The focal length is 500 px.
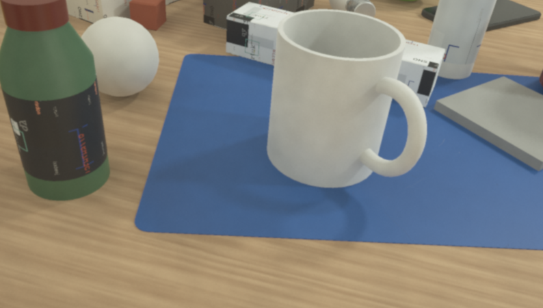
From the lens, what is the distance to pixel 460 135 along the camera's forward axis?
38.4 centimetres

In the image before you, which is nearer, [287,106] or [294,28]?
[287,106]

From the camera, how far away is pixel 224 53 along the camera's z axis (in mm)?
471

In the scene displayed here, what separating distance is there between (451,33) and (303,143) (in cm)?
22.1

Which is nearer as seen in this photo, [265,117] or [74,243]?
[74,243]

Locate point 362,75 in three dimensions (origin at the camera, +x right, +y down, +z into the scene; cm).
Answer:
(5.1, -4.3, 27.4)

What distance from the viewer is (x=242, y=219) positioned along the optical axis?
29.1 cm

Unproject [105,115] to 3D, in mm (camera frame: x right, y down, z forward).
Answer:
(-123, -29, 370)

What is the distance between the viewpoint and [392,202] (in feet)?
1.029

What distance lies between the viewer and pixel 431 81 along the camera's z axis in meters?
0.401

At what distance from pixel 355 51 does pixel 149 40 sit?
15.3 cm

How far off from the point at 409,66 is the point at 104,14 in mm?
298

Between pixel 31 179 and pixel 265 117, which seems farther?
pixel 265 117

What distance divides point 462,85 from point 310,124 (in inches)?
8.83

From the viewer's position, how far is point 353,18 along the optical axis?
0.328 meters

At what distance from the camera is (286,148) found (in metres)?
0.316

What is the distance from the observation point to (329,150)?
0.993 ft

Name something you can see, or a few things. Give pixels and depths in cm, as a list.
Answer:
- tile [511,120]: 39.3 cm
- mug [338,98]: 28.2 cm
- ball [122,55]: 35.4 cm
- cube [148,11]: 49.0 cm
